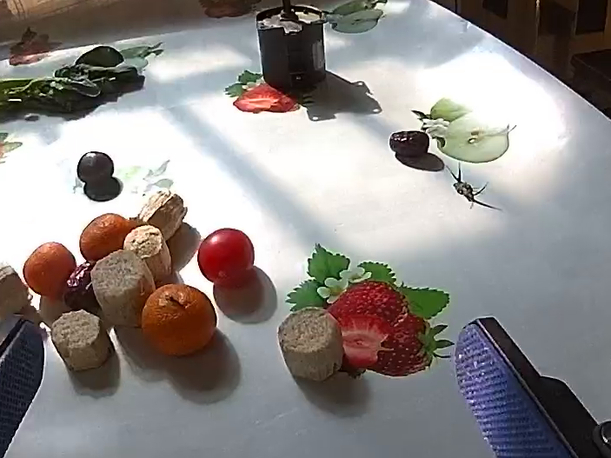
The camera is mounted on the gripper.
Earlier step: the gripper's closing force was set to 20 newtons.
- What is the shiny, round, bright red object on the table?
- A small tomato
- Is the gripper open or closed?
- The gripper is open, with its two jaws spread wide apart.
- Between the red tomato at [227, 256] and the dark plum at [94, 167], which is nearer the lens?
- Of the dark plum at [94, 167] and the red tomato at [227, 256], nearest the camera position is the red tomato.
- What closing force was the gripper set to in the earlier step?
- The gripper's closing force was set to 20 newtons.
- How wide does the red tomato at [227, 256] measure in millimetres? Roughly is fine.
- Width-wise, the red tomato at [227, 256] comes in at 29 mm.
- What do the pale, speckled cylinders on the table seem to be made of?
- They seem to be made of cork or a similar pressed, grainy material.
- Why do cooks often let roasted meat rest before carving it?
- Resting helps the meat hold on to its juices when it is cut.
